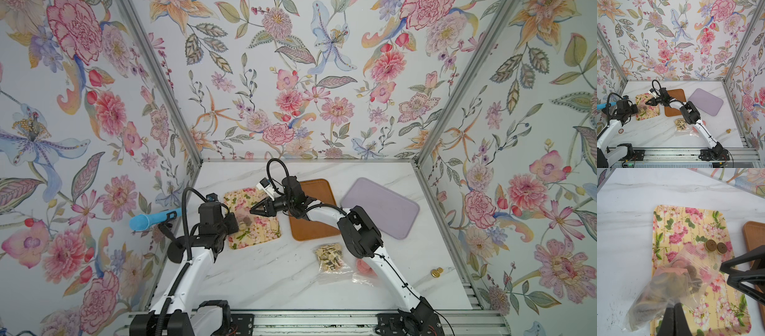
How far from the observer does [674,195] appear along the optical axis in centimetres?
30.1

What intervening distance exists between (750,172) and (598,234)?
1.784ft

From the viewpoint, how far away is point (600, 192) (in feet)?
0.799

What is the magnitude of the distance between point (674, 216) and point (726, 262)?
182mm

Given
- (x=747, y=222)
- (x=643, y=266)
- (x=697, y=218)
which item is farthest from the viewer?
(x=747, y=222)

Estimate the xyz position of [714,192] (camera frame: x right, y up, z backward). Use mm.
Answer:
(119, 201, -350)

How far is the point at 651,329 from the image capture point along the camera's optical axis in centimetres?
16.9

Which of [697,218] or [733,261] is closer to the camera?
[733,261]

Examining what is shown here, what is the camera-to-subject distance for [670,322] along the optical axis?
6.7 centimetres

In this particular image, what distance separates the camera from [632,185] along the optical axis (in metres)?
0.275

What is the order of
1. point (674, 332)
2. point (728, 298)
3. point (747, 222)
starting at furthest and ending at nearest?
point (747, 222), point (728, 298), point (674, 332)

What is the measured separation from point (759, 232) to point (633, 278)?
0.393m

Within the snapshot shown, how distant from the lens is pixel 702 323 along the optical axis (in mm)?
204

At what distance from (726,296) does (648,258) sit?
7.89 inches

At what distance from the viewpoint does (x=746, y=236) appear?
30.0cm

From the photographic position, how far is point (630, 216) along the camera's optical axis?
242mm

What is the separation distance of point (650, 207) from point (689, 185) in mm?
169

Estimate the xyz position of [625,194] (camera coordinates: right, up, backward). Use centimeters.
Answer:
(-15.8, 15.3, -26.0)

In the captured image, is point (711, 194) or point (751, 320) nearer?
point (751, 320)

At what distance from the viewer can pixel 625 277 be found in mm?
197

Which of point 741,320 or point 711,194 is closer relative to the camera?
point 741,320

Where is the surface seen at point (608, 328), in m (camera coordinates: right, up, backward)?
(-0.129, -0.128, -0.167)

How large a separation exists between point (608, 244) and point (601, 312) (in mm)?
128
